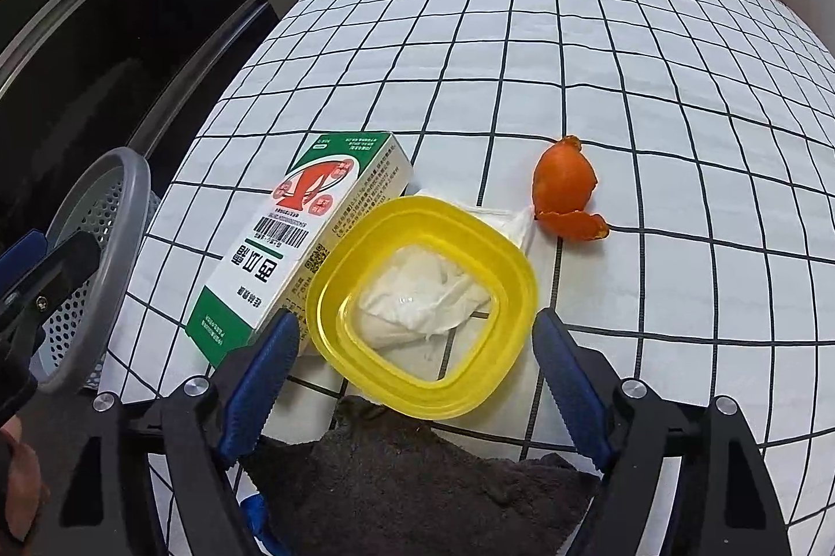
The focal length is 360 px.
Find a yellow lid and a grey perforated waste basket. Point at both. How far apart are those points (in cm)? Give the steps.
Yellow lid: pixel (428, 222), depth ≈ 13.6 cm
Grey perforated waste basket: pixel (113, 204), depth ≈ 32.5 cm
Difference in the image plane ≈ 38.3 cm
Depth difference = 32.5 − 13.6 = 18.9 cm
Total distance = √(difference in the image plane² + depth difference²) = √(38.3² + 18.9²) = 42.7 cm
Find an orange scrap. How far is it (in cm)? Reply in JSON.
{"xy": [563, 178], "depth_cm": 13.3}
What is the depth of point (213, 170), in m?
0.227
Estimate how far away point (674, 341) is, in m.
0.110
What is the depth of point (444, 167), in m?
0.178
